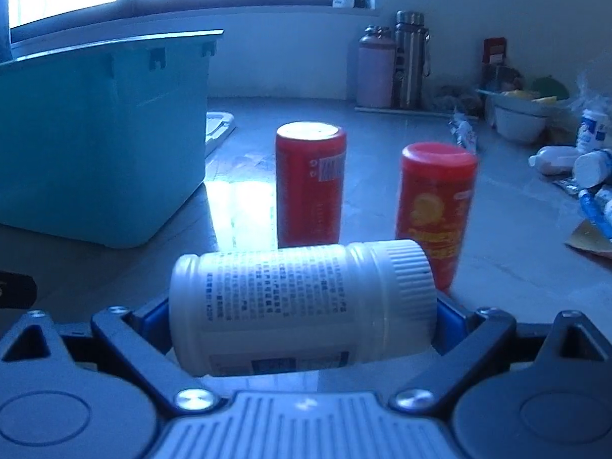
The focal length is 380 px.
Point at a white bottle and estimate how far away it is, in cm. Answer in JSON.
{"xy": [302, 308], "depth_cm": 10.0}
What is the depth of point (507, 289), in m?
0.259
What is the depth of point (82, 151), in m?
0.244
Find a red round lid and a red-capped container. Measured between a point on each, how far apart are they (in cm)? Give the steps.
Red round lid: at (434, 160), depth ≈ 21.0 cm
Red-capped container: at (310, 149), depth ≈ 23.7 cm
Offset across the image ≈ 7.2 cm
Depth offset = 23.7 - 21.0 = 2.7 cm
Straight-line distance = √(offset across the image² + depth offset²) = √(7.2² + 2.7²) = 7.7 cm
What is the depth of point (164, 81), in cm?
28.0
